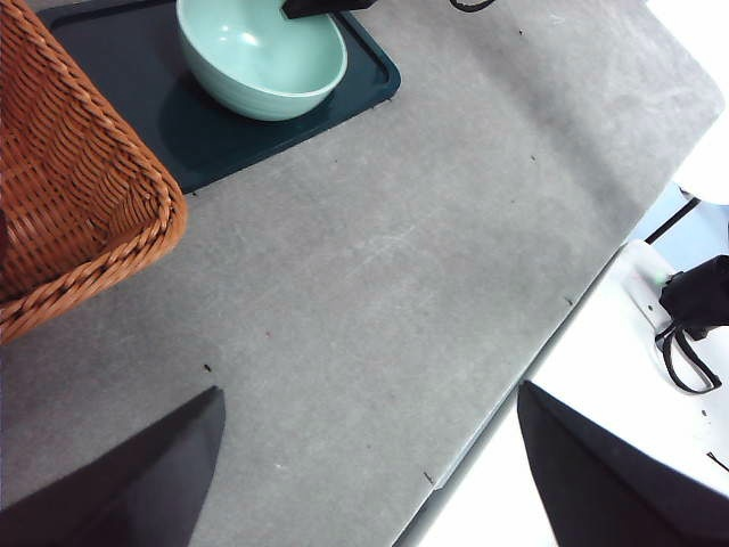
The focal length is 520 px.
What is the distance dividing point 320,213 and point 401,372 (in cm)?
13.5

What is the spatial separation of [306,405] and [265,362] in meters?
0.038

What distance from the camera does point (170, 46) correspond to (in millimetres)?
401

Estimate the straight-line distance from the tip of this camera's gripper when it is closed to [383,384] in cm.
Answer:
24.1

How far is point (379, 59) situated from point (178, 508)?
0.467m

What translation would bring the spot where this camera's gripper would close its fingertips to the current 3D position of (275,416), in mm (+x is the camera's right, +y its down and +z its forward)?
(-61, 58, 196)

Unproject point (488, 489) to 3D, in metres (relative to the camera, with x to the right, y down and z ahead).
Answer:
(0.080, 0.150, 0.361)

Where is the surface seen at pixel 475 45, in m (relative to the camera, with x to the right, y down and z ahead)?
(0.115, -0.257, 0.582)

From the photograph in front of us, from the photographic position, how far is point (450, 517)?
0.340 m

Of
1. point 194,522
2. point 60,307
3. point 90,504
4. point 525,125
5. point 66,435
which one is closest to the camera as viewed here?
point 90,504

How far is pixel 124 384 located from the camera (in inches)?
11.47

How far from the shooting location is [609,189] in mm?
576

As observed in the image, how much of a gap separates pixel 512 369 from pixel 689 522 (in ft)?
1.161

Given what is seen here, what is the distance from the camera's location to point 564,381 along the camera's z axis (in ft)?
1.419

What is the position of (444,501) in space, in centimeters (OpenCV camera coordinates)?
(4.7, 15.1, 34.4)

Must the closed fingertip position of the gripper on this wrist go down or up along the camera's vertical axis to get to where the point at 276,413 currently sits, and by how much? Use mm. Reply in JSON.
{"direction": "down", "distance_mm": 56}

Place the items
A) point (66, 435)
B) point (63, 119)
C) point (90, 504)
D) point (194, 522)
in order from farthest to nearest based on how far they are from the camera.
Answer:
point (63, 119), point (66, 435), point (194, 522), point (90, 504)

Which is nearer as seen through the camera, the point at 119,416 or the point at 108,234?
the point at 119,416

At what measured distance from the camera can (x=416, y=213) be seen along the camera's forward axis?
43.9 centimetres

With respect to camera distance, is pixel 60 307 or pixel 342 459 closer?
pixel 60 307

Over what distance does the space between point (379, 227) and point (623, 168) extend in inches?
13.93

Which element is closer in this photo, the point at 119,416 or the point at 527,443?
the point at 527,443

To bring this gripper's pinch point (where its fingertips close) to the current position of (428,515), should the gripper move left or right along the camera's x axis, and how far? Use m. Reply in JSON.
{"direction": "right", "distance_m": 0.035}

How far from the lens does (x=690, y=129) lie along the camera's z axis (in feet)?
2.370

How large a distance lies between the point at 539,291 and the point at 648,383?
133mm

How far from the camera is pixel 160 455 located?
0.300 ft

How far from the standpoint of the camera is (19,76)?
0.299 meters
